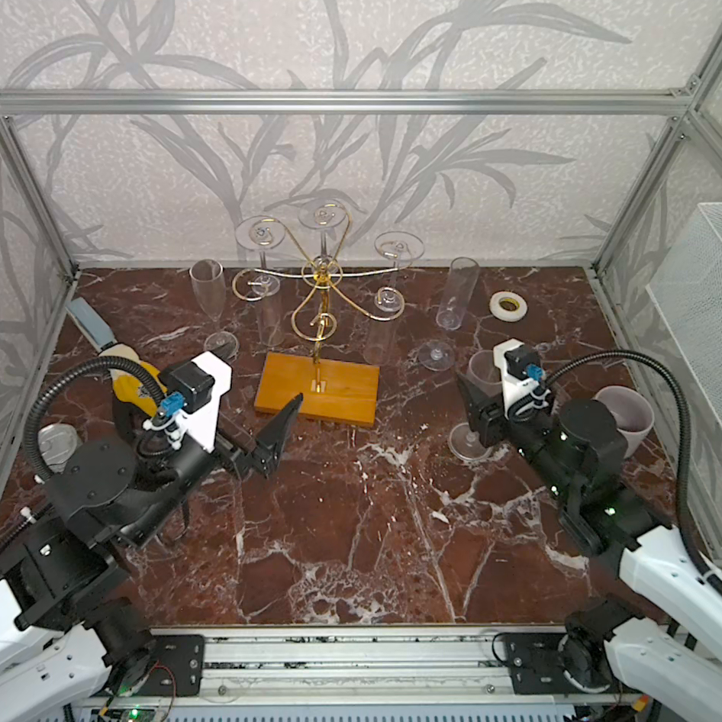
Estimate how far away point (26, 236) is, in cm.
112.7
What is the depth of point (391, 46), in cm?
92.6
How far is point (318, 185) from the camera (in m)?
1.133
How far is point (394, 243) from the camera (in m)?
0.803
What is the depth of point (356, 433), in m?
0.977
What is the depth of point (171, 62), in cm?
93.5
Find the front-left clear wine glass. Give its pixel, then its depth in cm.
(208, 275), 94.2 cm
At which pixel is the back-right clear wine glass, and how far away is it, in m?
(399, 248), 0.802 m
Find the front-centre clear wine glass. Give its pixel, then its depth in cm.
(462, 272), 91.5 cm
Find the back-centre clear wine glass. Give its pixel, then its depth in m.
(327, 217), 0.826 m
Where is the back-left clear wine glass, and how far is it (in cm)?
(261, 234), 80.1 cm
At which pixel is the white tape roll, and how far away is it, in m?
(506, 306), 1.159 m
